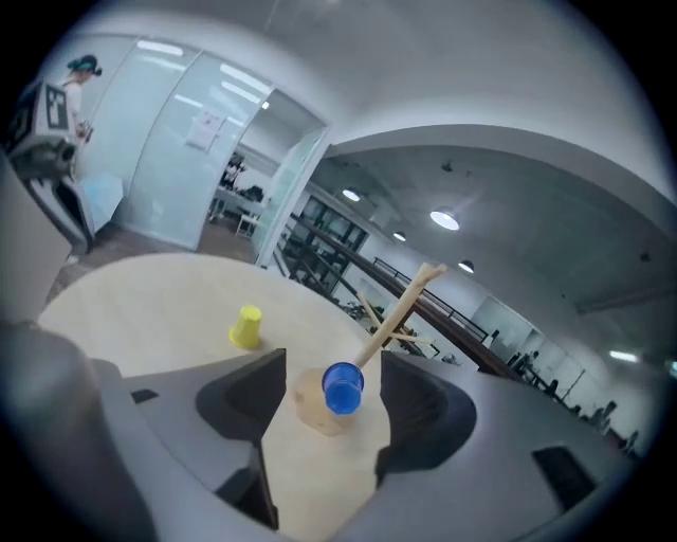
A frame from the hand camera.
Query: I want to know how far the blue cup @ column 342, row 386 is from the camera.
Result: about 0.19 m
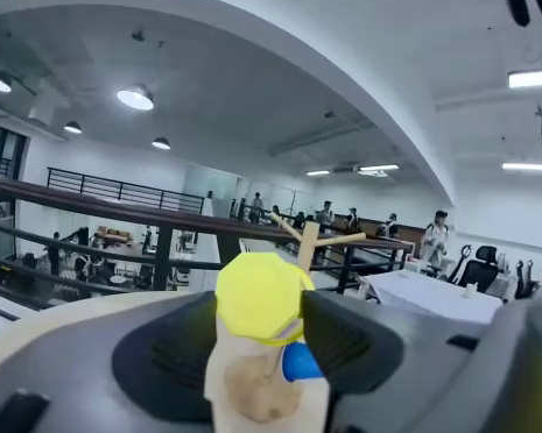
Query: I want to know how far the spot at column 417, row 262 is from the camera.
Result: about 2.16 m
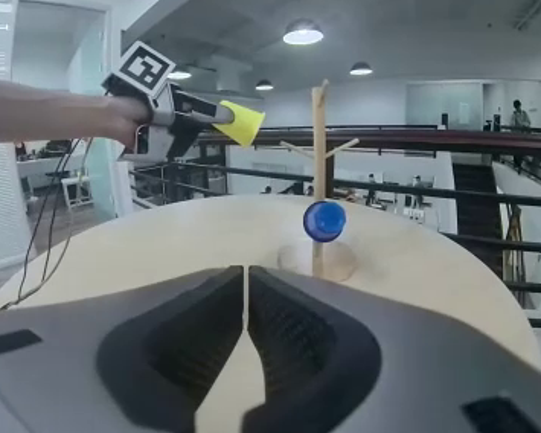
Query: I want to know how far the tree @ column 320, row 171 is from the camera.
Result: about 0.41 m
